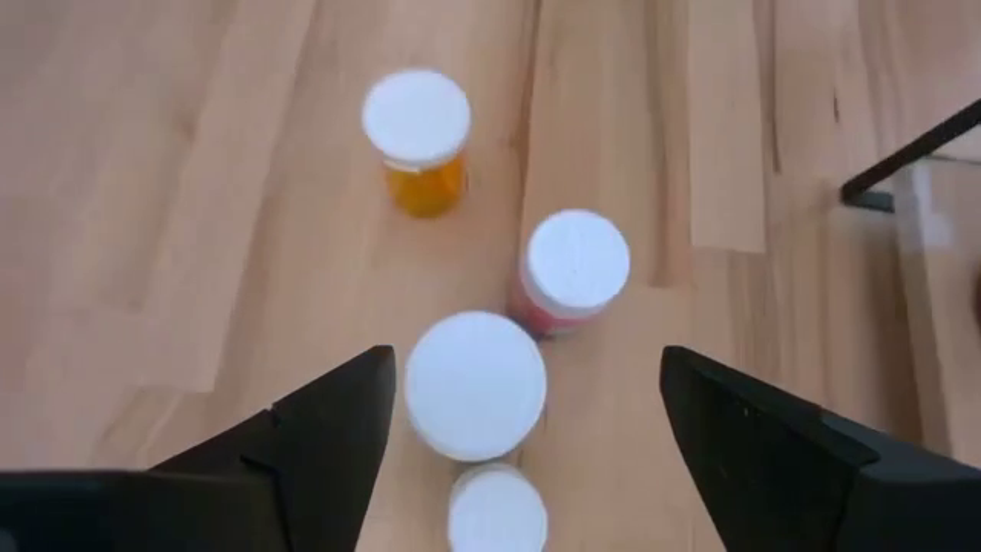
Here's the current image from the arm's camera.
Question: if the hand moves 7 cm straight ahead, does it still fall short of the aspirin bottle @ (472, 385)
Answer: no

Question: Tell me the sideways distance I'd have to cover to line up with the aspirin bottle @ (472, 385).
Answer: left: 1.5 cm

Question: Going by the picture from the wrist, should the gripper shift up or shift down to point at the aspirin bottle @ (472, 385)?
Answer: down

